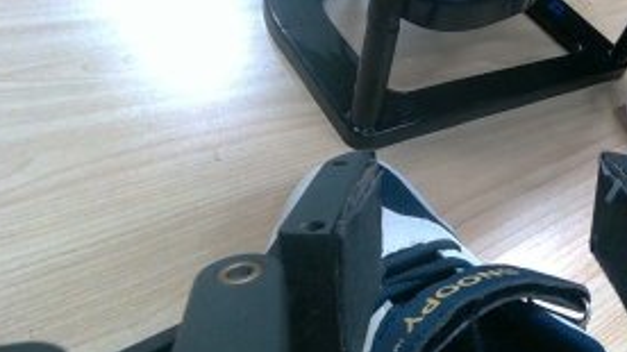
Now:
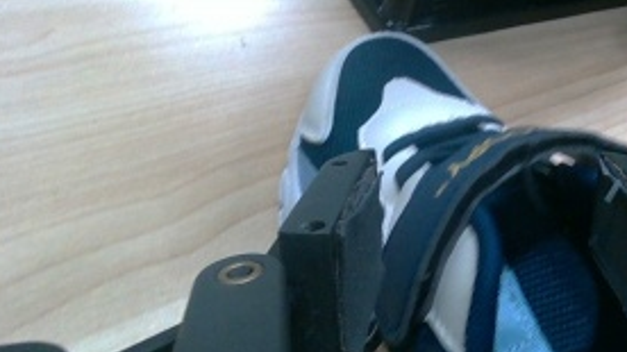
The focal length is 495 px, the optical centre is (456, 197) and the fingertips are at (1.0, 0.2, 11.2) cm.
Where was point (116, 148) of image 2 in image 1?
[91, 280]
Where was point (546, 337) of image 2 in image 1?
out of view
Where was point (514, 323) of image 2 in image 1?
out of view
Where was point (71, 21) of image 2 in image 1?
[50, 148]
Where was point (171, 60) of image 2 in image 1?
[147, 179]
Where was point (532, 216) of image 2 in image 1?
[492, 347]
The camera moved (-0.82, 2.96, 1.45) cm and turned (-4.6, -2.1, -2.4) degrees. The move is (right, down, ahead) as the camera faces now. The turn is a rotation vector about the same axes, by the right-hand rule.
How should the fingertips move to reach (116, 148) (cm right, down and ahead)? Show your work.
In image 1: (91, 280)
Lens distortion: small
With the camera's turn undone = (91, 280) rotated by (4.6, 2.1, 2.4) degrees = (119, 224)
Disparity in y = 224 - 148 = 76 px
Pixels from centre = 224 - 197 = 27 px
Depth = (focal length × move down - pixels from centre × move ahead) / disparity = (495 × 2.96 - 27 × 1.45) / 76 = (1465.2 - 39.15) / 76 = 1426.05 / 76 = 18.8 cm
Right of the camera = (x - centre x) × depth / focal length = (116 - 456) × 18.8 / 495 = -12.9 cm
Down from the camera = (y - centre y) × depth / focal length = (148 - 197) × 18.8 / 495 = -1.9 cm
From the fingertips = (right, down, depth) - fingertips = (-12.9, -1.9, 18.8) - (1.0, 0.2, 11.2) = (-13.9, -2.1, 7.6) cm
Between the fingers? no
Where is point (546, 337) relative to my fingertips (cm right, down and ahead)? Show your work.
In image 1: out of view, so can't triangulate
Estimated depth ≈ 13.6 cm
Right of the camera = (x - centre x) × depth / focal length = (546 - 456) × 13.6 / 495 = 2.5 cm
Down from the camera = (y - centre y) × depth / focal length = (337 - 197) × 13.6 / 495 = 3.8 cm
From the fingertips = (right, down, depth) - fingertips = (2.5, 3.8, 13.6) - (1.0, 0.2, 11.2) = (1.5, 3.6, 2.4) cm
Between the fingers? no
